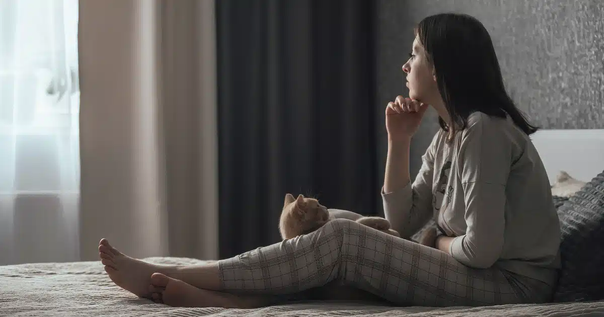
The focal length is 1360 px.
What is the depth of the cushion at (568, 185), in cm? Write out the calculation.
Edge pixels: (558, 172), (584, 185)
Physical span ~ 7.6 cm
Apparent span = sqrt((584 - 558)**2 + (185 - 172)**2) = 29 px
Depth = focal length * physical span / apparent span = 1360 * 7.6 / 29 = 356.4 cm
